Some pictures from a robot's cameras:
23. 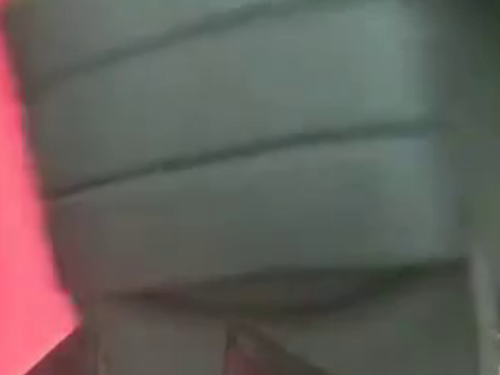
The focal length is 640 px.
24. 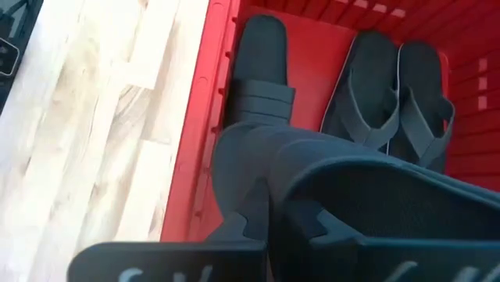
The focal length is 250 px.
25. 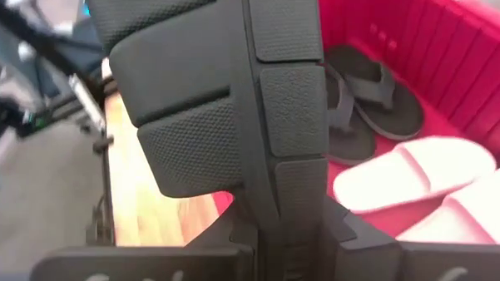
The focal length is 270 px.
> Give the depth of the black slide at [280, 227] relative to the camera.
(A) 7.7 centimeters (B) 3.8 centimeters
(A)
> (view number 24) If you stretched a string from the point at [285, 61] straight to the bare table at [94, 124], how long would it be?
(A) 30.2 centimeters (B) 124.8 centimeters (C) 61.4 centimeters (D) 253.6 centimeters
(A)
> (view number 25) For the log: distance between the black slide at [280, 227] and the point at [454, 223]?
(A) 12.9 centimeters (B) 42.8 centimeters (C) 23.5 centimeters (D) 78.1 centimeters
(B)
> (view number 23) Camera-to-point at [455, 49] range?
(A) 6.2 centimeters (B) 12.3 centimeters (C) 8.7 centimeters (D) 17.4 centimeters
(D)
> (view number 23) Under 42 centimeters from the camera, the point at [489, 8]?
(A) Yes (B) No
(A)
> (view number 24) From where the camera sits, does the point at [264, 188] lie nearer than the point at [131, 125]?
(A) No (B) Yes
(B)
